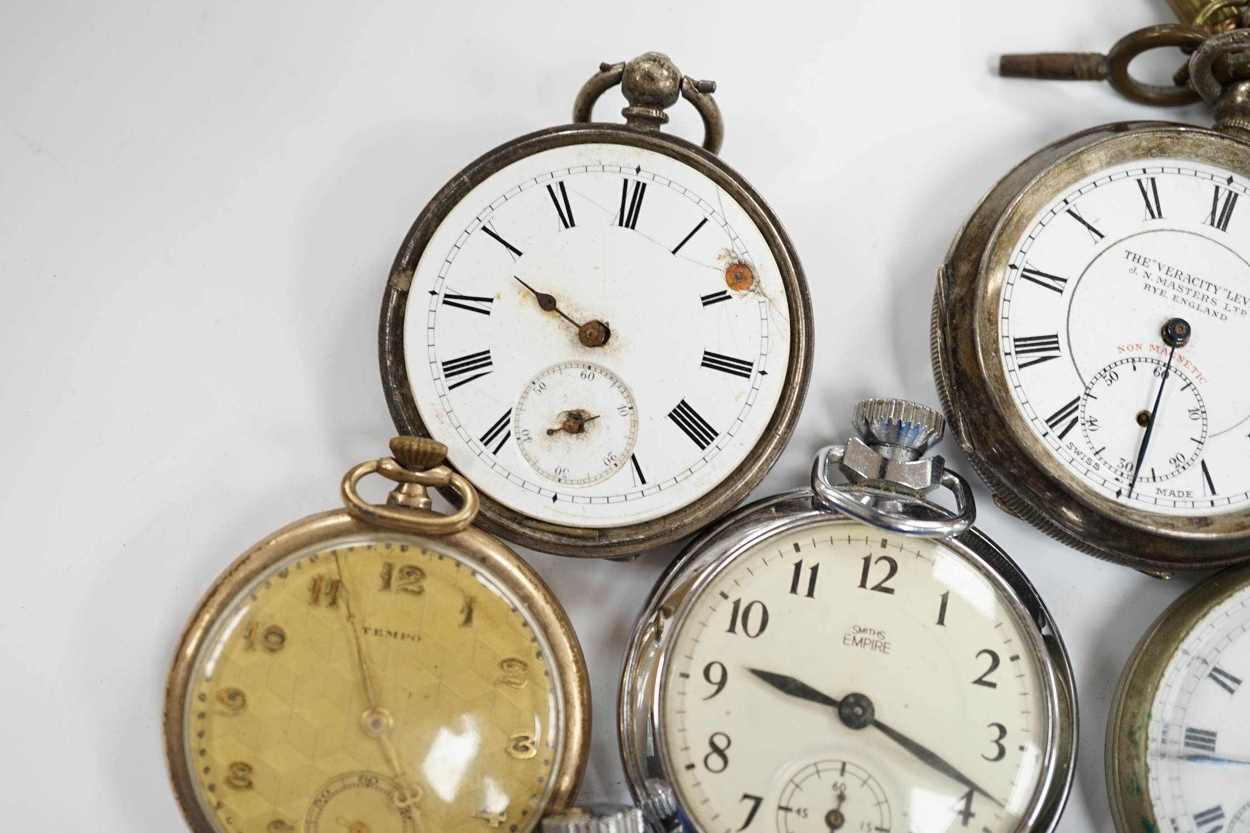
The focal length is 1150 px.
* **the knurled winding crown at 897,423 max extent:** 0.01 m
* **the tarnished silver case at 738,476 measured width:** 0.05 m
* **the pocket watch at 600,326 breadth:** 0.05 m
